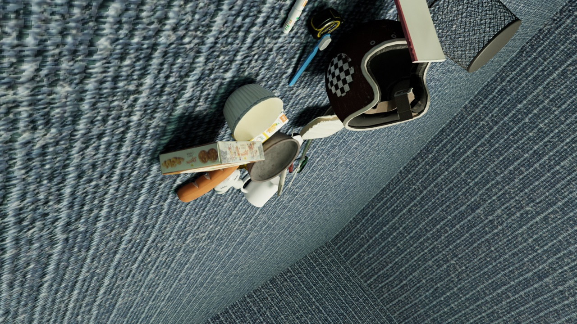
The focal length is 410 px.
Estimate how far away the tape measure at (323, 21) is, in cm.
75.3
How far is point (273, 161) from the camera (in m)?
0.971
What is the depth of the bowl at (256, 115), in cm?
79.3
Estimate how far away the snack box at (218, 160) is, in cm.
79.4
